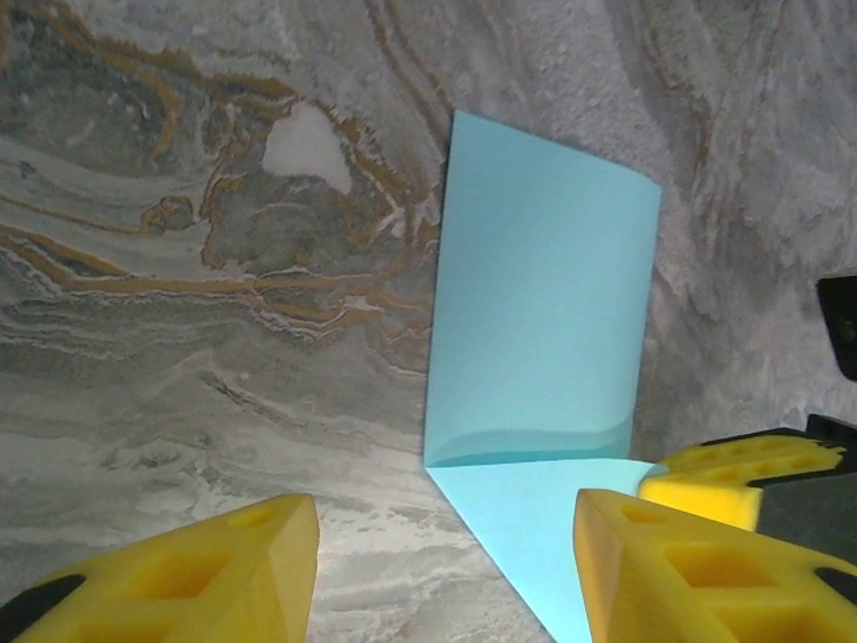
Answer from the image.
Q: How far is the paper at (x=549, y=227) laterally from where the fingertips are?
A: 35 millimetres to the right
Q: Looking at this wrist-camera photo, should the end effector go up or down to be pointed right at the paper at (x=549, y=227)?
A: up
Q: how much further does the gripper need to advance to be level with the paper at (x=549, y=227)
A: ~101 millimetres
